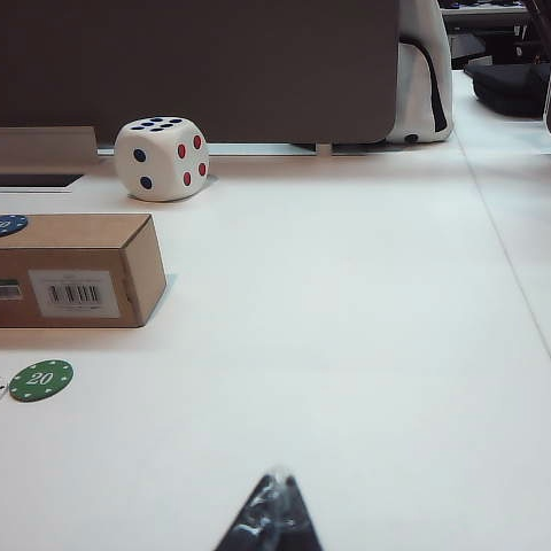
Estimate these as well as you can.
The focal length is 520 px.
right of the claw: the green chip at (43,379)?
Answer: no
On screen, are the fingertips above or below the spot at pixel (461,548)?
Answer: above
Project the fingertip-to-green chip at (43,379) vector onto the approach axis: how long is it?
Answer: 19.4 cm
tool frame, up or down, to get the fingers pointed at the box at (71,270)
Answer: down
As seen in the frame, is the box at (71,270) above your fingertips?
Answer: yes
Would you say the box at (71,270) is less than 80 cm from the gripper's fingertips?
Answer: yes
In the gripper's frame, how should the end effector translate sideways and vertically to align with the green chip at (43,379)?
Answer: left by 18.3 cm; down by 15.9 cm
